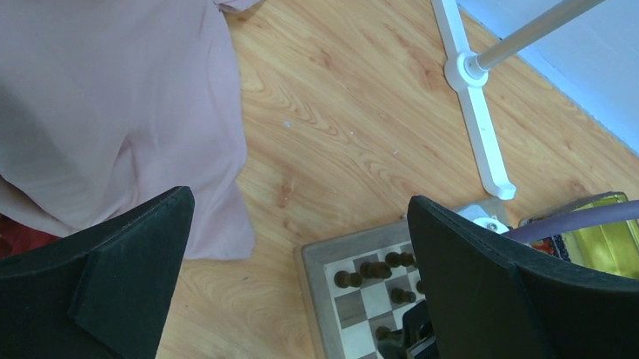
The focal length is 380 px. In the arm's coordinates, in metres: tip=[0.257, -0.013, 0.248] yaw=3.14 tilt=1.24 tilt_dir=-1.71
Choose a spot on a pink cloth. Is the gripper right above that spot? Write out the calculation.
Pink cloth: at (103, 74)
Going straight down, the gripper lands at: (208, 247)
Gap right in the image ≈ -0.093 m
Gap up in the image ≈ 0.089 m
Image right, in the arm's axes = (cos(yaw), sin(yaw)) = (cos(3.14), sin(3.14)) = (-1.000, 0.002)
Image up, in the arm's axes = (-sin(yaw), cos(yaw)) = (-0.002, -1.000)
Move = gap right × image right + gap up × image up = -0.093 × (-1.000, 0.002) + 0.089 × (-0.002, -1.000) = (0.093, -0.089) m
Target = tip + move = (0.257, -0.013) + (0.093, -0.089) = (0.350, -0.102) m
Distance to move = √(0.093² + (-0.089)²) = 0.129 m
Lined up (within 0.02 m)? 0.129 ≥ 0.02, so no
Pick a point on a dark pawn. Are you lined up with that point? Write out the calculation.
Dark pawn: at (374, 269)
Going straight down, the gripper lands at: (208, 247)
Gap right in the image ≈ 0.157 m
Gap up in the image ≈ -0.015 m
Image right, in the arm's axes = (cos(yaw), sin(yaw)) = (cos(3.14), sin(3.14)) = (-1.000, 0.002)
Image up, in the arm's axes = (-sin(yaw), cos(yaw)) = (-0.002, -1.000)
Move = gap right × image right + gap up × image up = 0.157 × (-1.000, 0.002) + (-0.015) × (-0.002, -1.000) = (-0.157, 0.015) m
Target = tip + move = (0.257, -0.013) + (-0.157, 0.015) = (0.100, 0.002) m
Distance to move = √((-0.157)² + 0.015²) = 0.158 m
Lined up (within 0.02 m)? 0.158 ≥ 0.02, so no
